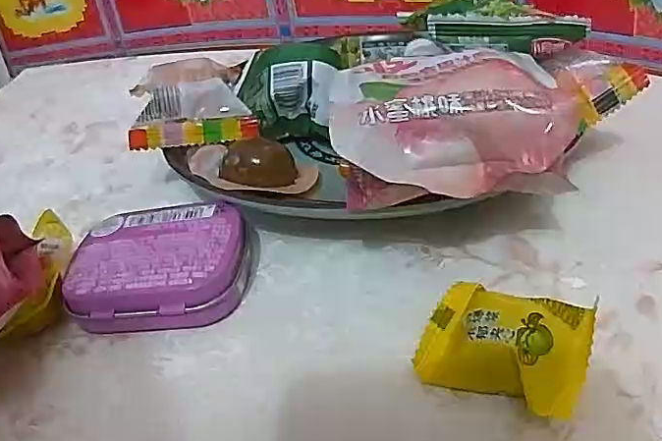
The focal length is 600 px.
Could you tell me the width of the yellow snack packet at pixel [488, 342] in cm? Tell me briefly. Maybe 2.3 cm.
Tell me how far into the scene the yellow snack packet at pixel [488, 342] sits, measured from the camera. (in cm) Answer in a sentence. The camera is 13.2 cm from the yellow snack packet at pixel [488, 342].
